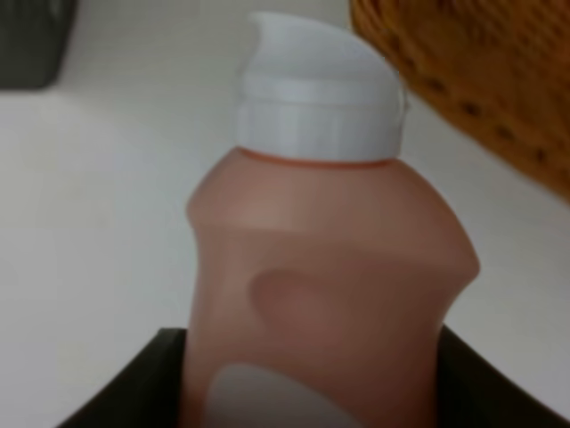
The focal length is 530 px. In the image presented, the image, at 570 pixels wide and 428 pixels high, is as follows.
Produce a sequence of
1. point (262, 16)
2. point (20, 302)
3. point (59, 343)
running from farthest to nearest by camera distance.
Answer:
point (20, 302) > point (262, 16) > point (59, 343)

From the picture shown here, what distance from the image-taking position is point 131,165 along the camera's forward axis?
0.825 ft

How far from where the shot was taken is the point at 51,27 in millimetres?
224

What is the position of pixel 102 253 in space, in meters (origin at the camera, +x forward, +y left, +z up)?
(0.265, 0.089, -0.017)

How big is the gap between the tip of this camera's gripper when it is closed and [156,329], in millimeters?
166

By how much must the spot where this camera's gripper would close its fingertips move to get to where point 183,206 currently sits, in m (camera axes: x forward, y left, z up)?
(0.137, 0.052, 0.036)

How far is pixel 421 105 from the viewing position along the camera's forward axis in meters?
0.244

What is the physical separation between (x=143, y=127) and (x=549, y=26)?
0.178 meters

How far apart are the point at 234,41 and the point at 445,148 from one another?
4.24 inches

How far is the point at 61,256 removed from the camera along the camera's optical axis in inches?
10.51

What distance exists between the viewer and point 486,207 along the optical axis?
257 millimetres

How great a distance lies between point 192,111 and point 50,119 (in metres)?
0.065

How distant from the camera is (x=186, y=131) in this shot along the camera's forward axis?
0.248 m

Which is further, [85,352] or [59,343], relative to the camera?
[85,352]

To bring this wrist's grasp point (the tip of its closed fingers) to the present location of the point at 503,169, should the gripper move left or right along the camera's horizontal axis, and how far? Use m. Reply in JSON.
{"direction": "right", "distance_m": 0.098}

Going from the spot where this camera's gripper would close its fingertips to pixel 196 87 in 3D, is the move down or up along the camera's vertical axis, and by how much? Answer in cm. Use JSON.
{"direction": "up", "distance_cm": 8.9}

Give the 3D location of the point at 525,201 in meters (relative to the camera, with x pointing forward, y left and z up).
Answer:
(0.256, -0.114, 0.008)

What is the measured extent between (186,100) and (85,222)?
77mm

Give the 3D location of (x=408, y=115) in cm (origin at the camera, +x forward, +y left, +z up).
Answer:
(24.7, -5.7, 4.7)

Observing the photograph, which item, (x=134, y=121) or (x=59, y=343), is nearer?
(x=59, y=343)

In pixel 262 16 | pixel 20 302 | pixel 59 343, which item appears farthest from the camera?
pixel 20 302

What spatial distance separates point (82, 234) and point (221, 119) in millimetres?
89

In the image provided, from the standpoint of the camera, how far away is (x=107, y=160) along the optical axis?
251 millimetres

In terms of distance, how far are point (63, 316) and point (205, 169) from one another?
0.107 meters

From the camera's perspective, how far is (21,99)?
0.804 ft

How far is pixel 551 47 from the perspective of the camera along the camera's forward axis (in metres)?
0.223
